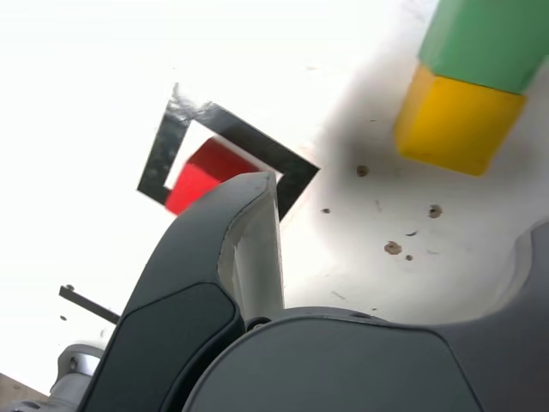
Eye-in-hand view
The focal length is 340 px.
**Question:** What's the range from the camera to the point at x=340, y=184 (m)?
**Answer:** Approx. 0.222 m.

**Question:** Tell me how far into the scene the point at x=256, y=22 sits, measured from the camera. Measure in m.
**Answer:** Approx. 0.182 m.

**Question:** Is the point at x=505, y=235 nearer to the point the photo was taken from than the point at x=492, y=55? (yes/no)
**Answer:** No.

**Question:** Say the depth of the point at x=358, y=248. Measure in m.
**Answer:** Approx. 0.246 m.

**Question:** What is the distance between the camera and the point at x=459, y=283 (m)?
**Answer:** Approx. 0.243 m.

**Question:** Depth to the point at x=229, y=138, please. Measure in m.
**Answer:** Approx. 0.222 m.

